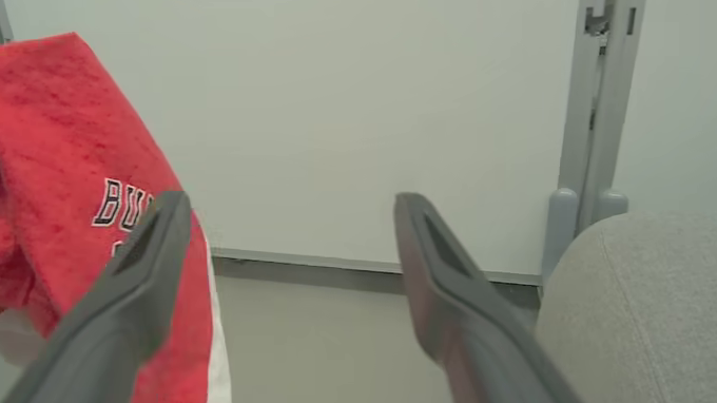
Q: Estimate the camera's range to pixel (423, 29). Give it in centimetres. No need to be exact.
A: 76
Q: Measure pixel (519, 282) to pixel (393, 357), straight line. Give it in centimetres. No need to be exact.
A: 24
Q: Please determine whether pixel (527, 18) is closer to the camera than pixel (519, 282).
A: Yes.
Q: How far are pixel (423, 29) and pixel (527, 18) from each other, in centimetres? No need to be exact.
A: 14
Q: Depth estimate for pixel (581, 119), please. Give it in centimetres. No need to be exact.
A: 78
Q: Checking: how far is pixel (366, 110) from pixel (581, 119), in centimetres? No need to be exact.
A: 30
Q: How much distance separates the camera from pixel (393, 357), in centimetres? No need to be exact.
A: 85
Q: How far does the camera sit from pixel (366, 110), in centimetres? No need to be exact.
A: 82
